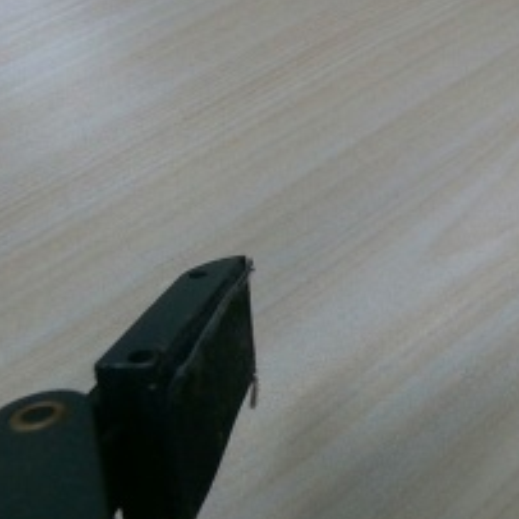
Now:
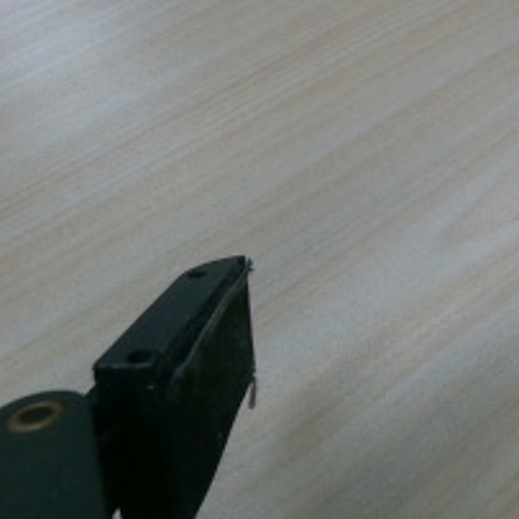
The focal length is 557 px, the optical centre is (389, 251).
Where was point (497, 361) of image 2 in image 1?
[483, 373]
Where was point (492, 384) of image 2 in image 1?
[478, 396]
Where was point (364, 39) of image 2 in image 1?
[351, 53]
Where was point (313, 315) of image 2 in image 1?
[301, 329]
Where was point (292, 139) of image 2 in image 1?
[280, 153]
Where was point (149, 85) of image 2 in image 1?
[137, 99]
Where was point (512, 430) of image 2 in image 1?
[499, 442]
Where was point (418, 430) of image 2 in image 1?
[405, 443]
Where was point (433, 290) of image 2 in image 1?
[420, 303]
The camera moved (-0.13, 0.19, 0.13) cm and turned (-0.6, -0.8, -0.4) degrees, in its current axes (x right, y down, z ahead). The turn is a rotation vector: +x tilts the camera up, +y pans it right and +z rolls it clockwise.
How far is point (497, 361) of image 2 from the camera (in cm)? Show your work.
Match in image 1: (483, 373)
Lens distortion: small
Without the rotation = (483, 373) rotated by (0.6, 0.8, 0.4) degrees = (490, 368)
Shift in x = 490 - 497 = -7 px, too small to triangulate
Depth ≈ 13.1 cm
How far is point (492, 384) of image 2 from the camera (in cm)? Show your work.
Match in image 1: (478, 396)
Lens distortion: small
Without the rotation = (478, 396) rotated by (0.6, 0.8, 0.4) degrees = (485, 391)
Shift in x = 485 - 492 = -7 px, too small to triangulate
Depth ≈ 12.8 cm
